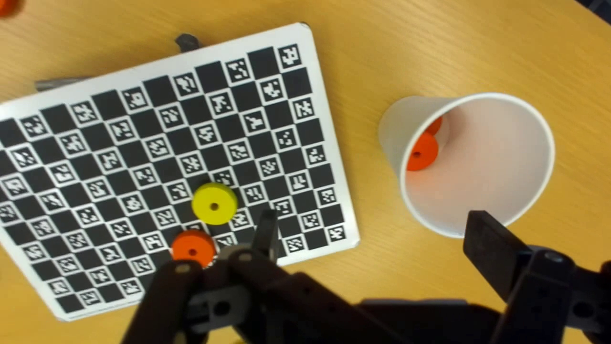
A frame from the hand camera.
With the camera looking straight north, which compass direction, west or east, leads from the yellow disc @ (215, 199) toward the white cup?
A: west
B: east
B

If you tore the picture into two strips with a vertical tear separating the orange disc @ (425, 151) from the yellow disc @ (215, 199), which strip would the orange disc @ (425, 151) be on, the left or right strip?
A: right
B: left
A

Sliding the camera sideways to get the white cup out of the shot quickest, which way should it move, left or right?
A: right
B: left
B

